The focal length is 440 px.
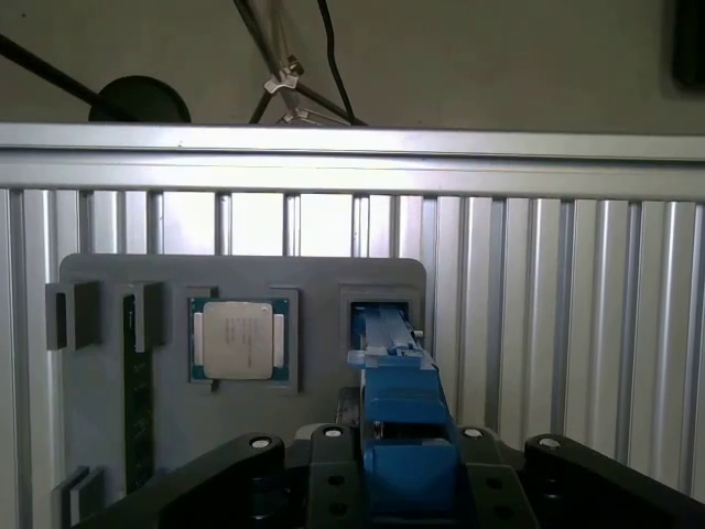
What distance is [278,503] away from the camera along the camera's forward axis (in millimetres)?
103

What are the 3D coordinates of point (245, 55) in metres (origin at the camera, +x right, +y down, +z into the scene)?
(-0.256, -0.514, 1.037)

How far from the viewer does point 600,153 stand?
0.832 feet

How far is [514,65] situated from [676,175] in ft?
3.058

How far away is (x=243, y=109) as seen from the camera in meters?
1.039

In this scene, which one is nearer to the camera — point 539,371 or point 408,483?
point 408,483

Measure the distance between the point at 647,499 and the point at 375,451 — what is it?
0.055 metres

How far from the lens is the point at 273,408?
0.805 ft

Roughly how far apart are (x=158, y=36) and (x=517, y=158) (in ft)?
3.539

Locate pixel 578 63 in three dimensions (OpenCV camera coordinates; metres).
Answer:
(0.554, -0.506, 1.054)

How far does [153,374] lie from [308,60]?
3.196 ft

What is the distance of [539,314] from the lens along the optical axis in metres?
0.256

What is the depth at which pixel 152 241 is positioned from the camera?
0.823 ft

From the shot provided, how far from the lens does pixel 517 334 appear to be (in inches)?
10.08

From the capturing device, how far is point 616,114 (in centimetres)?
105.7

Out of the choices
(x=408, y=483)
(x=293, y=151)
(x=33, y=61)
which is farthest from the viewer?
(x=33, y=61)

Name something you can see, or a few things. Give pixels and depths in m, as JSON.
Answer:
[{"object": "processor chip", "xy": [239, 341], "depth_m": 0.233}]

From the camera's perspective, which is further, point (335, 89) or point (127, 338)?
point (335, 89)
